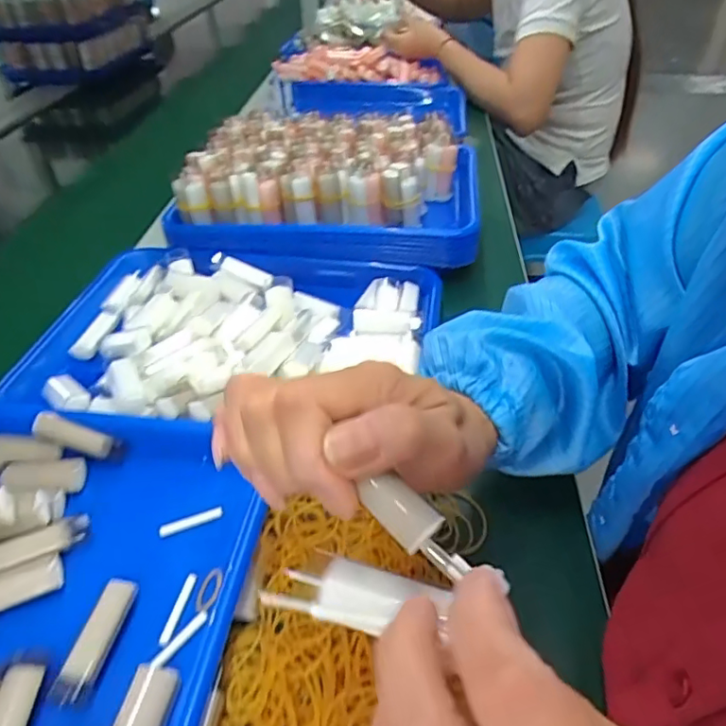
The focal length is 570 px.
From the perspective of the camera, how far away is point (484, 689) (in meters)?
0.128

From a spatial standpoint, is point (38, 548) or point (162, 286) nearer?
point (38, 548)

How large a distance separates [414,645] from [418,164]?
1.670 feet

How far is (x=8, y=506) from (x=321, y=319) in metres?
0.274

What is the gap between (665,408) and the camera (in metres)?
0.250

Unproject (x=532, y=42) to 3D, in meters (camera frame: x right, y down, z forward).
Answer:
(0.276, -0.523, 0.921)

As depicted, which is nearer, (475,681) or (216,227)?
(475,681)

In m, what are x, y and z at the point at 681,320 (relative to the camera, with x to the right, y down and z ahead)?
(0.158, -0.021, 0.280)

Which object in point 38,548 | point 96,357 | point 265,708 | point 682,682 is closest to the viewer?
point 682,682

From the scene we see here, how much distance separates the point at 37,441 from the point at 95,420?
41mm

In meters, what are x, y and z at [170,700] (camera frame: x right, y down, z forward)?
(-0.095, 0.166, 0.279)

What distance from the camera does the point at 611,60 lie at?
1.025 m

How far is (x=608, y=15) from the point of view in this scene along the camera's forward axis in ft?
3.162

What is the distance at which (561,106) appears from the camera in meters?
1.037

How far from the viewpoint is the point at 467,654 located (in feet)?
0.447

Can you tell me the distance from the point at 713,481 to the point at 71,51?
1288 millimetres

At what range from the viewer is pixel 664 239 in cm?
30.5

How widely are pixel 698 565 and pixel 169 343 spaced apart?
376mm

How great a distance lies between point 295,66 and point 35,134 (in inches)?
24.17

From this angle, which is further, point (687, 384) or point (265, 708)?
point (265, 708)

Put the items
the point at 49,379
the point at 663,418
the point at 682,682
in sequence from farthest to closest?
1. the point at 49,379
2. the point at 663,418
3. the point at 682,682

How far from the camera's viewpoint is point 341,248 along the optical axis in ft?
1.832

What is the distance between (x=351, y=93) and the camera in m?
1.018
